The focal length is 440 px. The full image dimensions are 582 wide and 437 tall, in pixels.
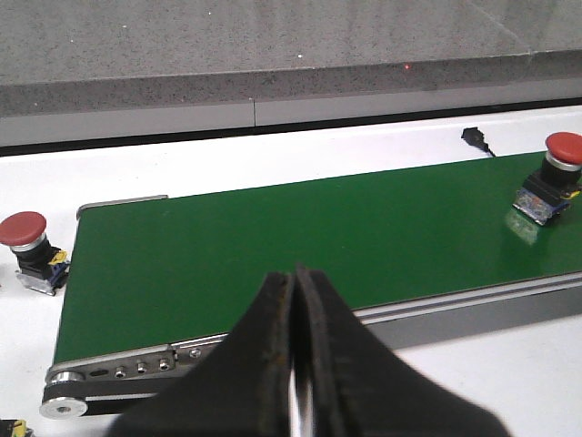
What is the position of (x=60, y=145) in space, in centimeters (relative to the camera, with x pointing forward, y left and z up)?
(57.2, 29.5, 6.8)

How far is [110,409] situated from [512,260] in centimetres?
32.0

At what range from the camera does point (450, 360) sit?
0.375 meters

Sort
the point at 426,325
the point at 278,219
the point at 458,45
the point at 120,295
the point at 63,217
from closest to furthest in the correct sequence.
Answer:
the point at 120,295, the point at 426,325, the point at 278,219, the point at 63,217, the point at 458,45

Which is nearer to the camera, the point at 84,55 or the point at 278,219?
the point at 278,219

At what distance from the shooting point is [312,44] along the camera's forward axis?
0.596 meters

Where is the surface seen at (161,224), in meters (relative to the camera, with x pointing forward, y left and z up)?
(0.390, 0.114, -0.023)

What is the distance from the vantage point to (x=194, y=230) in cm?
38.6

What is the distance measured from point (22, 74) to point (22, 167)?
110 mm

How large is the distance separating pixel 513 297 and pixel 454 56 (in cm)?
34.2

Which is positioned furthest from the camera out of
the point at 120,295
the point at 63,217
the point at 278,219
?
the point at 63,217

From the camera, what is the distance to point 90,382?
288mm

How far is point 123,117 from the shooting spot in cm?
56.0

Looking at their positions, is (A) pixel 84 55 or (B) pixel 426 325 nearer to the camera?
(B) pixel 426 325

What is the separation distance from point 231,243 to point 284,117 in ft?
0.905

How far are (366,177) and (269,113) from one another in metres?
0.206

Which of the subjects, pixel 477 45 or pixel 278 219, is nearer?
pixel 278 219

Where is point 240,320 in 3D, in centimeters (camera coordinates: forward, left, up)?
(8.9, 1.0, -2.4)

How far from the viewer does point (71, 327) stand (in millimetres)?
315

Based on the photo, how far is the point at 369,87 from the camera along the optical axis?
23.03 inches

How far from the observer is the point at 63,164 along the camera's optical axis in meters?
0.551

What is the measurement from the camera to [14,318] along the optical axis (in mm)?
396

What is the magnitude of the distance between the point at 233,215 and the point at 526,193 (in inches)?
10.24
